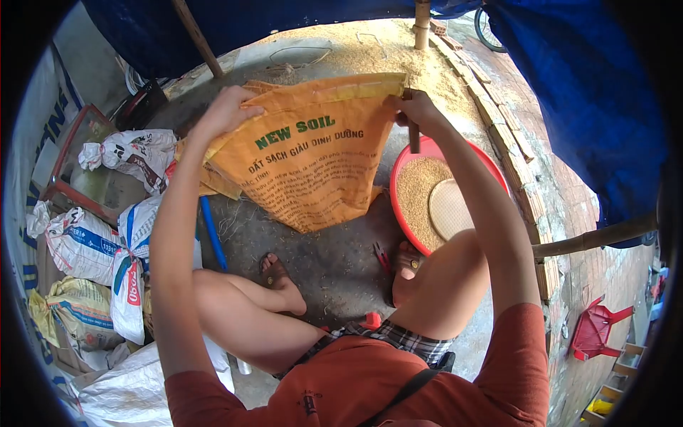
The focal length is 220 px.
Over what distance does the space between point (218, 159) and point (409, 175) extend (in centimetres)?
58.2

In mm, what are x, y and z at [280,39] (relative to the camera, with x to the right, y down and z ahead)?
(-415, -1218, 1136)

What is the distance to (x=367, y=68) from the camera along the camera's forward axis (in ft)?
3.253

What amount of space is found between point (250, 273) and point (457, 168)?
689mm

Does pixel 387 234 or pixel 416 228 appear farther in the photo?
pixel 387 234

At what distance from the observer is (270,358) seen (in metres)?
0.313

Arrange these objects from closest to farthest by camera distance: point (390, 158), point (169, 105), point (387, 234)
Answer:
point (387, 234) → point (390, 158) → point (169, 105)

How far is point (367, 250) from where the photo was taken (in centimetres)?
72.4

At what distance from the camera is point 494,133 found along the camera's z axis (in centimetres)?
81.6

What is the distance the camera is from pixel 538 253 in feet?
1.972

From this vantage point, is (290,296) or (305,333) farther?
(290,296)

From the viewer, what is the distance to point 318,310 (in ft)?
2.189

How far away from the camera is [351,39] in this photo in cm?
110.2

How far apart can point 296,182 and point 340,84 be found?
0.830ft

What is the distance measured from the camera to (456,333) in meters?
0.313

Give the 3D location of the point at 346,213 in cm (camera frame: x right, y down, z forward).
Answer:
(2.1, 0.3, 68.0)

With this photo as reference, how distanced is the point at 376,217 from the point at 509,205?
543 millimetres

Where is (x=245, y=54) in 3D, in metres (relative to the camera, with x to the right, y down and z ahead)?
(-0.633, -1.061, 1.084)

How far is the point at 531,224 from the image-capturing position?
673 millimetres

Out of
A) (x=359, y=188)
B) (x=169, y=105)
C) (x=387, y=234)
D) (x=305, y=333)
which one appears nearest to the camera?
(x=305, y=333)

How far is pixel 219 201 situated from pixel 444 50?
1535 mm

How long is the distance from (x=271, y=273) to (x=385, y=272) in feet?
1.218

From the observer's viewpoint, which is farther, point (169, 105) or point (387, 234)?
point (169, 105)
